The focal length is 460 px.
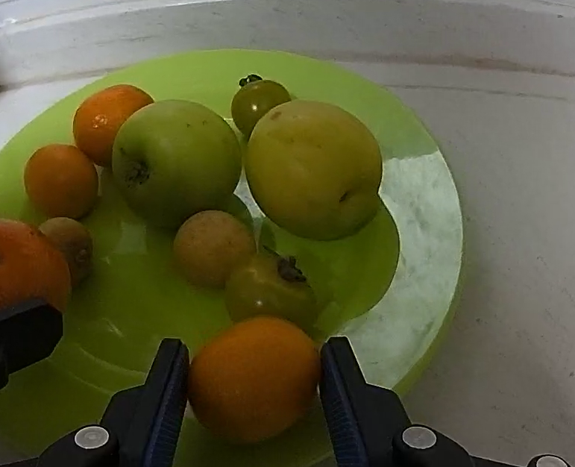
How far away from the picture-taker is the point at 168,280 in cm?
17.0

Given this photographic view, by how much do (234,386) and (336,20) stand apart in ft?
0.72

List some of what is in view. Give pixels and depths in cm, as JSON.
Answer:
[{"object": "smaller orange", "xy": [255, 378], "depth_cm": 10.6}, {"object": "lime-green plate", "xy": [113, 311], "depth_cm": 16.2}]

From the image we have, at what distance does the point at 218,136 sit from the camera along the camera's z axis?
0.16m

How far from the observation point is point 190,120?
0.518ft

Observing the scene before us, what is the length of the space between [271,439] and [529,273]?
0.12 meters

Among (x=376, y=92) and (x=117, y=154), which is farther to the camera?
(x=376, y=92)

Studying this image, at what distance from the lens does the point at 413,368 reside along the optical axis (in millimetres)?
129

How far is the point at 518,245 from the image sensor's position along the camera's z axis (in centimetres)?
17.8

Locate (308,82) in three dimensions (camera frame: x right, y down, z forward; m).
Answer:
(0.011, -0.075, 0.222)

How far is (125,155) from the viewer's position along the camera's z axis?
0.16m

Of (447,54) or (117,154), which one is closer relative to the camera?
(117,154)

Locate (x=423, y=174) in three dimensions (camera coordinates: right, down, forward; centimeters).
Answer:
(5.5, -2.3, 17.8)

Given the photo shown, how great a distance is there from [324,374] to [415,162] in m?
0.11

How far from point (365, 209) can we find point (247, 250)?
0.04 m

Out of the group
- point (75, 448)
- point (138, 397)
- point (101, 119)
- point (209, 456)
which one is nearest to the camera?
point (75, 448)

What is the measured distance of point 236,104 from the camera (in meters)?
0.20

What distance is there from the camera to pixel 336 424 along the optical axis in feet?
0.31
